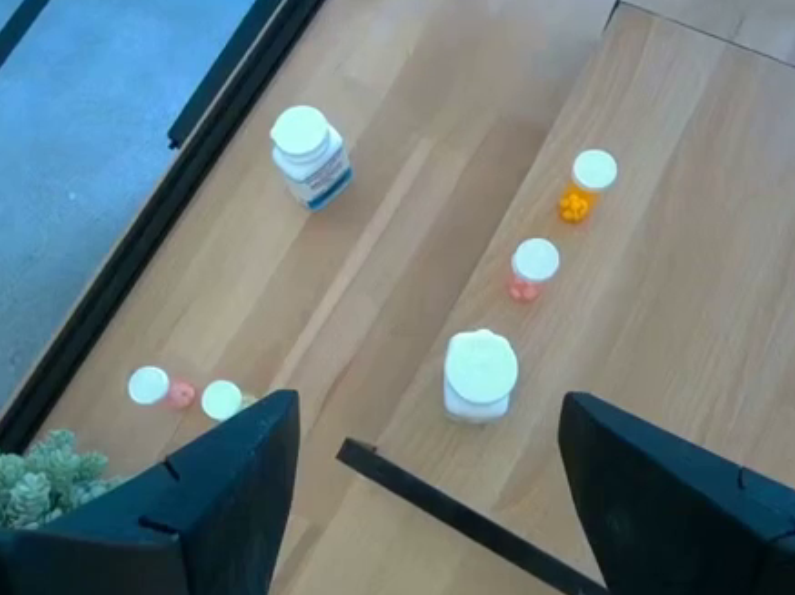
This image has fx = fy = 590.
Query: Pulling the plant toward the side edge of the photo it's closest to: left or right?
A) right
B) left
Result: B
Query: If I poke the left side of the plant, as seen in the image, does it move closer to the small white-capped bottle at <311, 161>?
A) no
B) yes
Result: B
